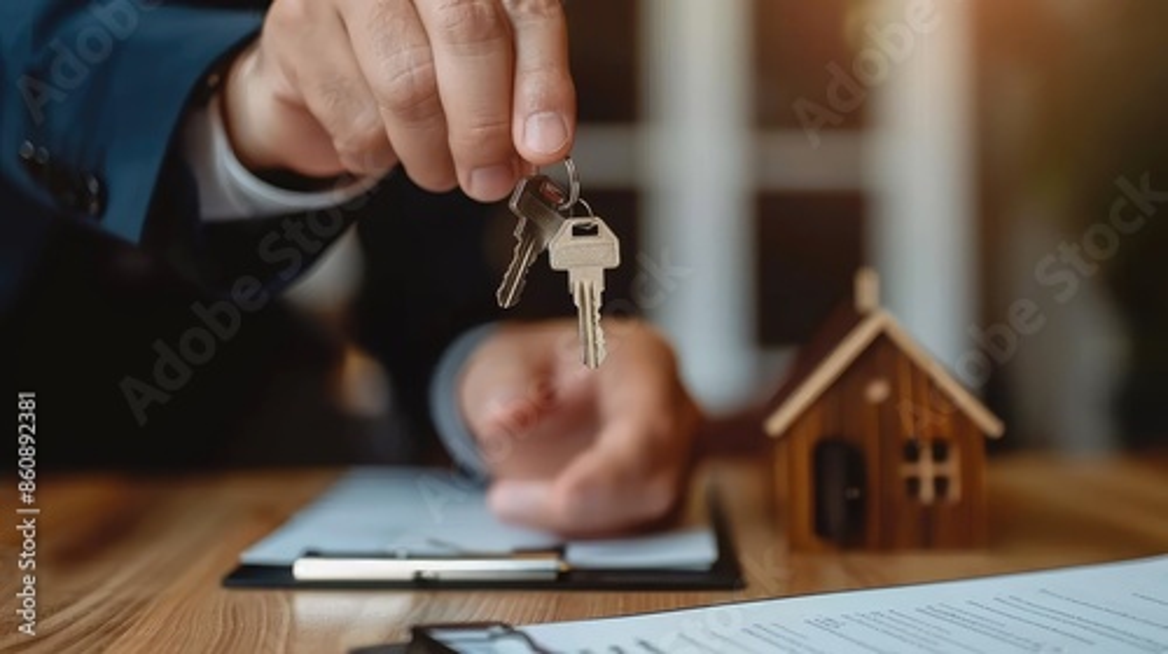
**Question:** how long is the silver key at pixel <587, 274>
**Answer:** around 0.056 m

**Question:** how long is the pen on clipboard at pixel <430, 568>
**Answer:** around 0.114 m

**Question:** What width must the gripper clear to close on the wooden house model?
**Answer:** around 0.111 m

